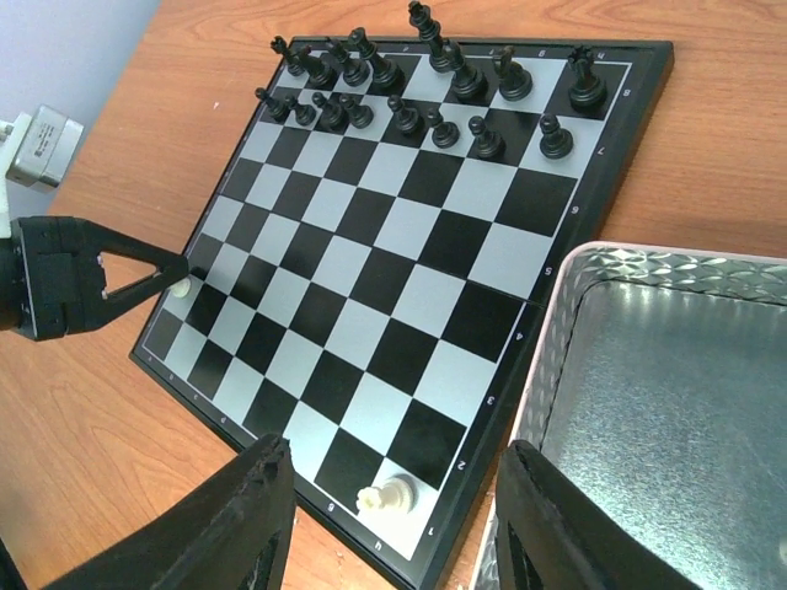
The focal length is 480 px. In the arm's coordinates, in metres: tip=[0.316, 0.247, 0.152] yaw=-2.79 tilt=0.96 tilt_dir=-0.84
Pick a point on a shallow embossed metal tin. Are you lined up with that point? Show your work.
Shallow embossed metal tin: at (654, 400)
Going straight down, the gripper lands at: (548, 470)
Gap right in the image ~ 0.044 m
Gap up in the image ~ 0.027 m
Image right, in the arm's axes = (cos(yaw), sin(yaw)) = (cos(-2.79), sin(-2.79)) = (-0.939, -0.344)
Image up, in the arm's axes = (-sin(yaw), cos(yaw)) = (0.344, -0.939)
Move = gap right * image right + gap up * image up = 0.044 * (-0.939, -0.344) + 0.027 * (0.344, -0.939) = (-0.032, -0.040) m
Goal = tip + move = (0.316, 0.247) + (-0.032, -0.040) = (0.284, 0.207) m
Distance to move = sqrt((-0.032)**2 + (-0.040)**2) = 0.051 m
Lined up (within 0.02 m)? 0.051 >= 0.02, so no
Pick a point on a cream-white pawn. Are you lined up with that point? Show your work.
Cream-white pawn: at (391, 497)
Going straight down, the gripper lands at: (548, 470)
Gap right in the image ~ -0.065 m
Gap up in the image ~ -0.010 m
Image right, in the arm's axes = (cos(yaw), sin(yaw)) = (cos(-2.79), sin(-2.79)) = (-0.939, -0.344)
Image up, in the arm's axes = (-sin(yaw), cos(yaw)) = (0.344, -0.939)
Move = gap right * image right + gap up * image up = -0.065 * (-0.939, -0.344) + (-0.010) * (0.344, -0.939) = (0.058, 0.032) m
Goal = tip + move = (0.316, 0.247) + (0.058, 0.032) = (0.374, 0.279) m
Distance to move = sqrt(0.058**2 + 0.032**2) = 0.066 m
Lined up (within 0.02 m)? 0.066 >= 0.02, so no
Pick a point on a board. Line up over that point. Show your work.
Board: at (359, 316)
Going straight down, the gripper lands at: (548, 470)
Gap right in the image ~ -0.092 m
Gap up in the image ~ 0.082 m
Image right, in the arm's axes = (cos(yaw), sin(yaw)) = (cos(-2.79), sin(-2.79)) = (-0.939, -0.344)
Image up, in the arm's axes = (-sin(yaw), cos(yaw)) = (0.344, -0.939)
Move = gap right * image right + gap up * image up = -0.092 * (-0.939, -0.344) + 0.082 * (0.344, -0.939) = (0.115, -0.045) m
Goal = tip + move = (0.316, 0.247) + (0.115, -0.045) = (0.431, 0.202) m
Distance to move = sqrt(0.115**2 + (-0.045)**2) = 0.123 m
Lined up before moving (within 0.02 m)? 0.123 >= 0.02, so no
